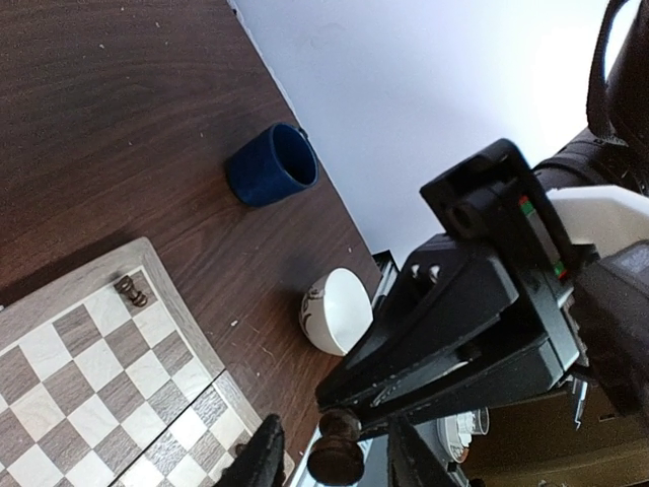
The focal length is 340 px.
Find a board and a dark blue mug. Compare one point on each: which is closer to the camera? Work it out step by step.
Board: at (104, 375), depth ~ 20.3 cm
Dark blue mug: at (276, 166), depth ~ 36.7 cm
Comparison: 20.3 < 36.7
Closer: board
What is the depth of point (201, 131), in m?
0.390
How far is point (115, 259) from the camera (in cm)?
23.9
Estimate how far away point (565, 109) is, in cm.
47.4
